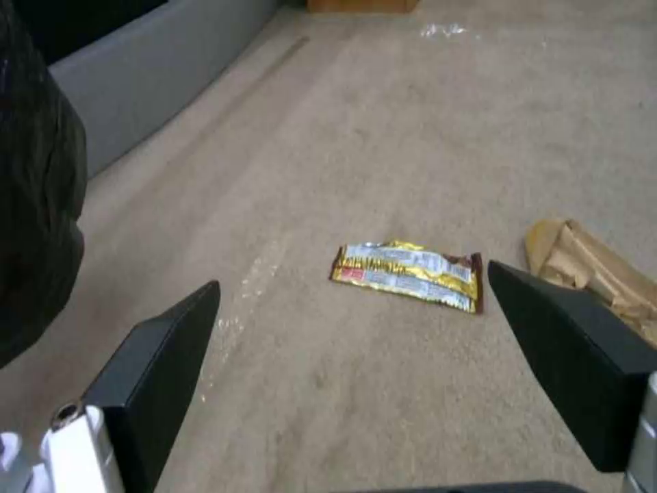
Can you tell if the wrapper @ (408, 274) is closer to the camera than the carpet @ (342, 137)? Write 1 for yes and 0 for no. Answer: 1
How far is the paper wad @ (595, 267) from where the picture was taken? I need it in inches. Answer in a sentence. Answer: The camera's distance to the paper wad @ (595, 267) comes out to 14.8 inches.
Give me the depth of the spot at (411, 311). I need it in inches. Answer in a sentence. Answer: The camera sees the spot at (411, 311) at a depth of 17.2 inches.
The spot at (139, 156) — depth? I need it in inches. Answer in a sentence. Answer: The distance from the camera to the spot at (139, 156) is 30.4 inches.
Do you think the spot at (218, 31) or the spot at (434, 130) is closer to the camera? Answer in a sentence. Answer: Between the spot at (218, 31) and the spot at (434, 130), the one closer to the camera is the spot at (434, 130).
